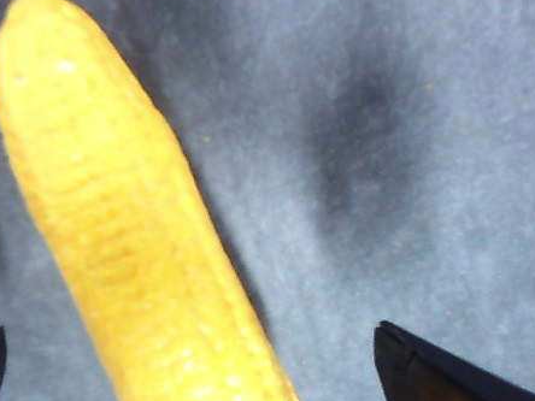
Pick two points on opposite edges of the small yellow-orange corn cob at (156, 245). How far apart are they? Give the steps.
Actual size ≈ 3.9 cm
Opposite edges: (68, 286), (211, 220)
Apparent size = √((211 − 68)² + (286 − 220)²) = 157 px
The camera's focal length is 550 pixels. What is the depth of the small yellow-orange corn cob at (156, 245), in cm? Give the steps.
Depth = focal length × actual size ÷ apparent size = 550 × 3.9 ÷ 157 = 13.7 cm
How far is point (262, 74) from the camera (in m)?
0.156
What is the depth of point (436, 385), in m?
0.095
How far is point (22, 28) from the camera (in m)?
0.122
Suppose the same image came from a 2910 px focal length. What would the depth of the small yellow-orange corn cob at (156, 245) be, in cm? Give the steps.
Depth = focal length × actual size ÷ apparent size = 2910 × 3.9 ÷ 157 = 72.3 cm
